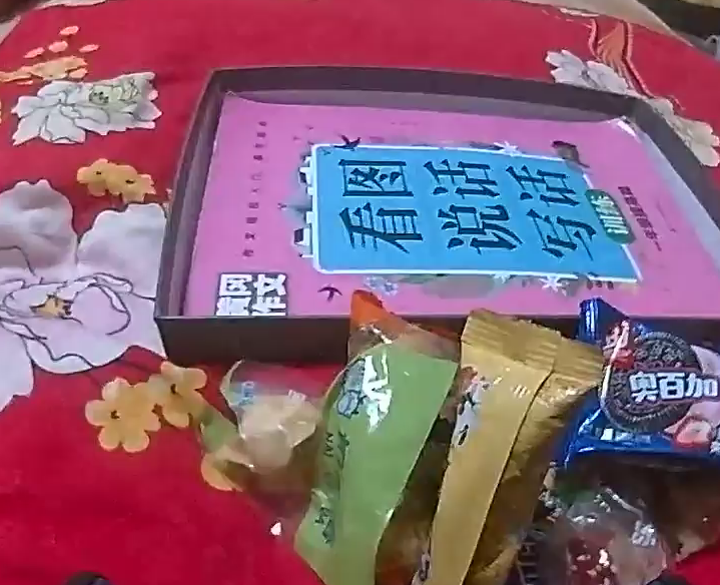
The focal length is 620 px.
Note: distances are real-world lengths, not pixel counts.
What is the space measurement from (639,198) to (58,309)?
33.2 cm

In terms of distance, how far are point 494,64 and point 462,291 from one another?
0.993ft

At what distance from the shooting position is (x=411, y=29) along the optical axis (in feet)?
1.776

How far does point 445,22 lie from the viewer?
1.864ft

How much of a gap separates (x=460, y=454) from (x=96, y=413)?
0.434 feet

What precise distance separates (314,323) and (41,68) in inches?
14.72

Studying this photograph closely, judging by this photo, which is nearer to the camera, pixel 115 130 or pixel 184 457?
pixel 184 457

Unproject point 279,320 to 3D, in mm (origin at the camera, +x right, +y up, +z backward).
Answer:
(-29, -10, -220)

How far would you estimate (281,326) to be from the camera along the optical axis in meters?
0.222

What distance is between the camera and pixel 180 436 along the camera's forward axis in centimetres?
20.9

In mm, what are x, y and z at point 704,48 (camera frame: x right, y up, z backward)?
(912, 708, -1412)

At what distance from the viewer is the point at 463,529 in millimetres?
145

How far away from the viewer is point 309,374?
228 millimetres

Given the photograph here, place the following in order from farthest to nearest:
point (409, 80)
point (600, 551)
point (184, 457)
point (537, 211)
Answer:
1. point (409, 80)
2. point (537, 211)
3. point (184, 457)
4. point (600, 551)

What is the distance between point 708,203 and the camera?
33.9 cm

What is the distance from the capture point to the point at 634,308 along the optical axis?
0.285m

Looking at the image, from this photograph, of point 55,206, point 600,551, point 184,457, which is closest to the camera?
point 600,551

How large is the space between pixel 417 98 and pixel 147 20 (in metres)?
0.290

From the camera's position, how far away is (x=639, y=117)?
0.408 metres

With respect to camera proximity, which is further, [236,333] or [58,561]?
[236,333]

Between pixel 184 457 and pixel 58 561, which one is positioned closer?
pixel 58 561

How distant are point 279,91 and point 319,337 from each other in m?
0.226

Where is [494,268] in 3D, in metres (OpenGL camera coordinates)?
(0.064, 0.012, -0.294)
